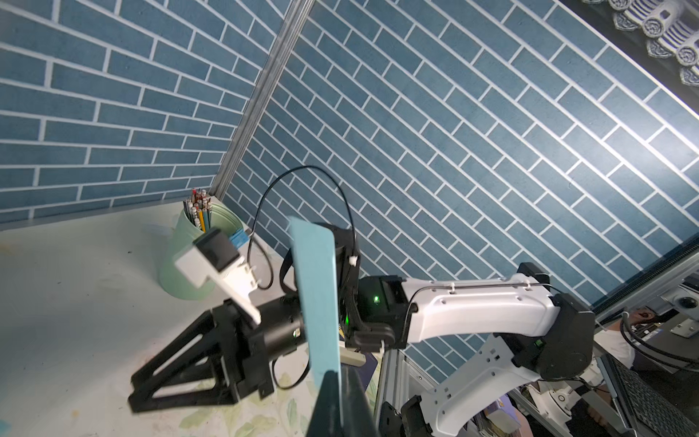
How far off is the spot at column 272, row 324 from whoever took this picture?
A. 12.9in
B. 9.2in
B
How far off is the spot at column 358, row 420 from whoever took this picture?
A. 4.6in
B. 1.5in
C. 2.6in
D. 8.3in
C
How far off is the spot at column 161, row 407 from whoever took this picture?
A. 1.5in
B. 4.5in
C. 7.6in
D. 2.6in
C
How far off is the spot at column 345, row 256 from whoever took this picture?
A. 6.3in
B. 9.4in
B
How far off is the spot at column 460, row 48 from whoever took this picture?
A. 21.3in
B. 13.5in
A
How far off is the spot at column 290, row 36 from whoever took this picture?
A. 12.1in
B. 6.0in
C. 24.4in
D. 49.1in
C
